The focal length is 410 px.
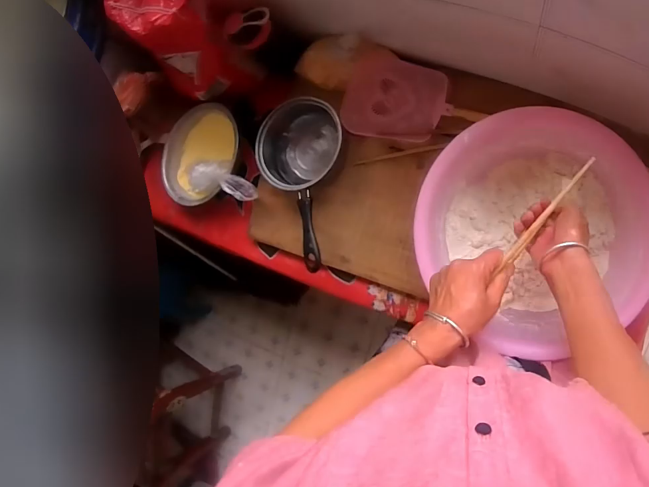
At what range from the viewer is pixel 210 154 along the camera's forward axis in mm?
855

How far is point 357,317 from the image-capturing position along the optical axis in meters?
1.439

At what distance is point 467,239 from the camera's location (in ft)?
1.888

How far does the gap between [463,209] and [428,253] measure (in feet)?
0.352

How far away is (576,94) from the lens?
0.510 meters

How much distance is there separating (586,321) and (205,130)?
2.615ft

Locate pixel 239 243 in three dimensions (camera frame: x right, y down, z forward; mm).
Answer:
(-177, -3, 836)

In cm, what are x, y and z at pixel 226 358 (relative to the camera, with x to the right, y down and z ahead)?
(-44.2, 47.4, 169.2)

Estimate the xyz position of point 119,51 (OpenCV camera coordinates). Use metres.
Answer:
(-0.523, -0.450, 0.817)

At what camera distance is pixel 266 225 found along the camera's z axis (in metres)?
0.783

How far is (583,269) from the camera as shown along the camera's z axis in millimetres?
368

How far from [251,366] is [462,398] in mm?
1436

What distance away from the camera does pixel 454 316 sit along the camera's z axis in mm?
399

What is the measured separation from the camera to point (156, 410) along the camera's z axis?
1.238 m

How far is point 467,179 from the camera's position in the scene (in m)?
0.571

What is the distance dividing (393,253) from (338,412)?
36.6cm

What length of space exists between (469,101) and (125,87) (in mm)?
696
